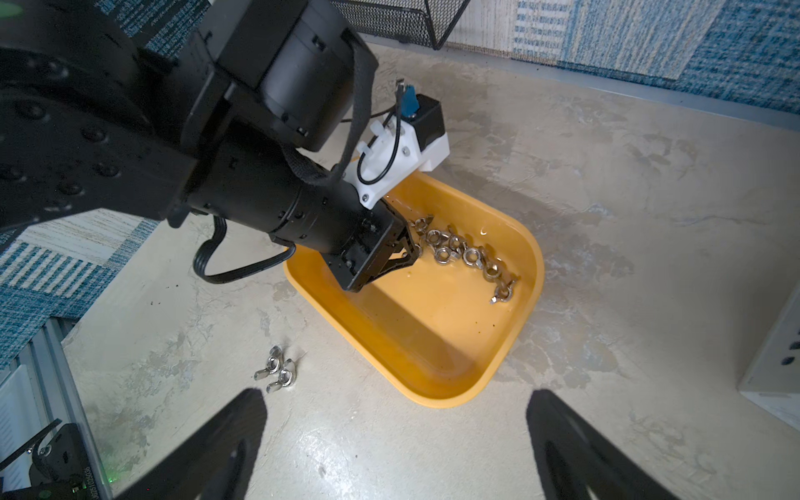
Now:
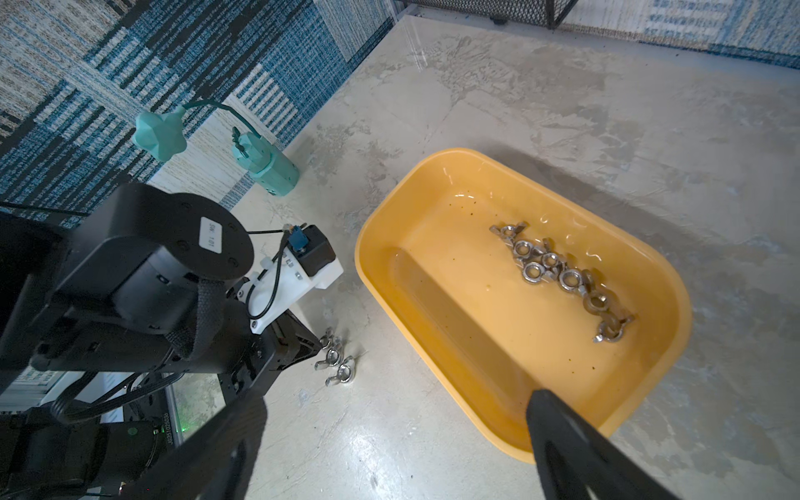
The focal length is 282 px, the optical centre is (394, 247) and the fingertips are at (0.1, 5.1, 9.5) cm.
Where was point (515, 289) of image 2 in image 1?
[430, 272]
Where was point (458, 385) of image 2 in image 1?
[388, 364]
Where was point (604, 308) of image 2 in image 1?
[497, 275]
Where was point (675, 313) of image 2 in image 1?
[535, 271]
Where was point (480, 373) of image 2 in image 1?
[407, 349]
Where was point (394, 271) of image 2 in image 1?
[326, 273]
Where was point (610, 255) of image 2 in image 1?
[496, 232]
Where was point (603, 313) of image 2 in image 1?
[496, 279]
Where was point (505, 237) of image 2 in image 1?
[419, 229]
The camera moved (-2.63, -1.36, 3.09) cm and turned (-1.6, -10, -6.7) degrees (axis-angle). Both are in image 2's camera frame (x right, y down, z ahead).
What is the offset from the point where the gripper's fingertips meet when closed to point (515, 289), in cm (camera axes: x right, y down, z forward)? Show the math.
Same point in image 1: (430, 272)
Lens distortion: small
Without the rotation = (430, 272) rotated by (1.6, 10, 6.7) degrees = (479, 272)
Shift in x = 479 - 515 = -36 px
Pixels from centre = 479 - 394 = 85 px
Depth = (focal length × move right - pixels from centre × move ahead) / shift = (282 × (-2.63) - 85 × 3.09) / (-36) = (-741.66 - 262.65) / (-36) = -1004.31 / (-36) = 27.9 cm
Right of the camera ≈ 11.9 cm
Down from the camera ≈ 3.9 cm
Offset = (right, down, depth) - fingertips = (11.9, 3.9, 27.9) - (0.1, 5.1, 9.5) = (11.8, -1.2, 18.4) cm
Is that point where the fingertips would close? no
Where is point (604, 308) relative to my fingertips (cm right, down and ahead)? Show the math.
Same point in image 1: (497, 275)
Lens distortion: small
Without the rotation = (497, 275) rotated by (1.6, 10, 6.7) degrees = (553, 285)
Shift in x = 553 - 604 = -51 px
Pixels from centre = 553 - 394 = 159 px
Depth = (focal length × move right - pixels from centre × move ahead) / shift = (282 × (-2.63) - 159 × 3.09) / (-51) = (-741.66 - 491.31) / (-51) = -1232.97 / (-51) = 24.2 cm
Right of the camera ≈ 18.1 cm
Down from the camera ≈ 4.9 cm
Offset = (right, down, depth) - fingertips = (18.1, 4.9, 24.2) - (0.1, 5.1, 9.5) = (18.0, -0.2, 14.7) cm
Is that point where the fingertips would close? no
